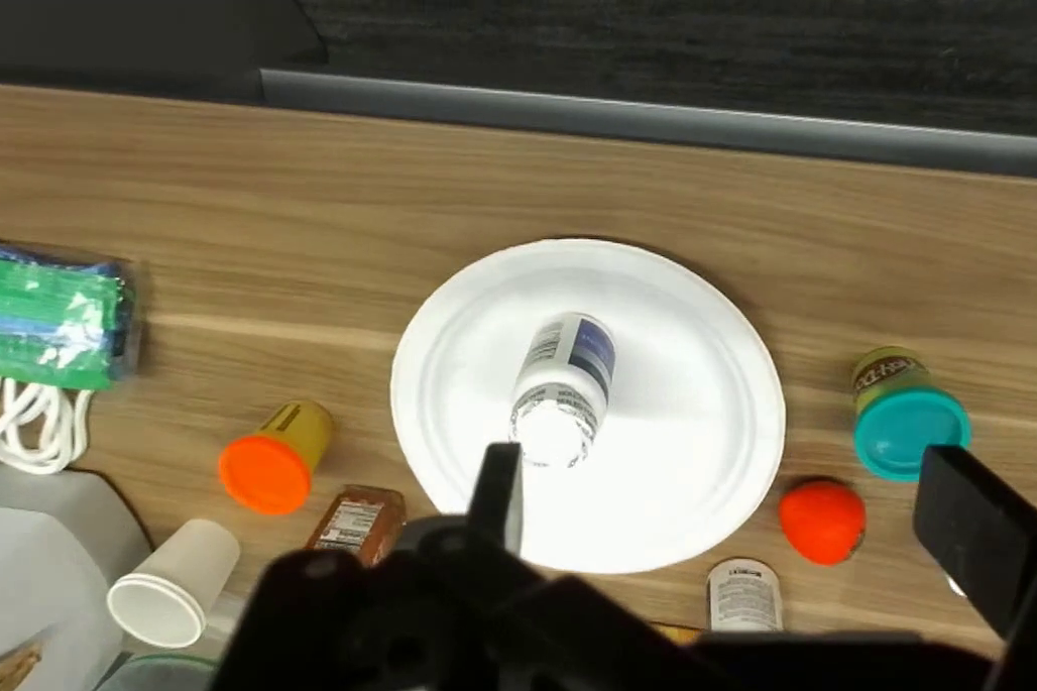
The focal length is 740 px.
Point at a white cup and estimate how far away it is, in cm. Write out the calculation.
Location: (182, 580)
Edges: (153, 553), (207, 618)
Size in the image = sqrt((207 - 153)^2 + (618 - 553)^2) = 85 px
Actual size ≈ 5.5 cm
Distance from the camera = focal length * actual size / size in the image = 740 * 5.5 / 85 = 47.9 cm
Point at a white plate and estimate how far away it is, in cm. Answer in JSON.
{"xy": [686, 424], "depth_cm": 42.1}
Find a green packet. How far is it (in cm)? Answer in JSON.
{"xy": [30, 313], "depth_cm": 40.2}
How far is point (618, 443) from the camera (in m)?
0.43
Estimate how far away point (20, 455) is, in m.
0.48
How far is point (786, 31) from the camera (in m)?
1.29
